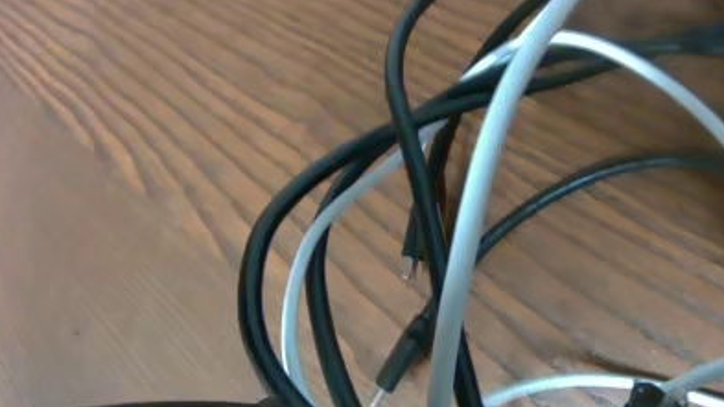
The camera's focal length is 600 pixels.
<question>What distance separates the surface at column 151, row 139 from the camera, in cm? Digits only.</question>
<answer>32.4</answer>
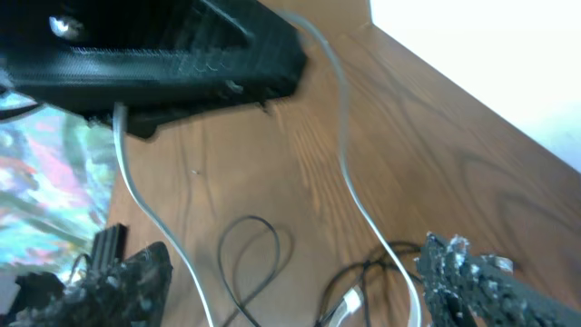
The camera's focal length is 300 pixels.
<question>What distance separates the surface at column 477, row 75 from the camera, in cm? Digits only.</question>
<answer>51.1</answer>
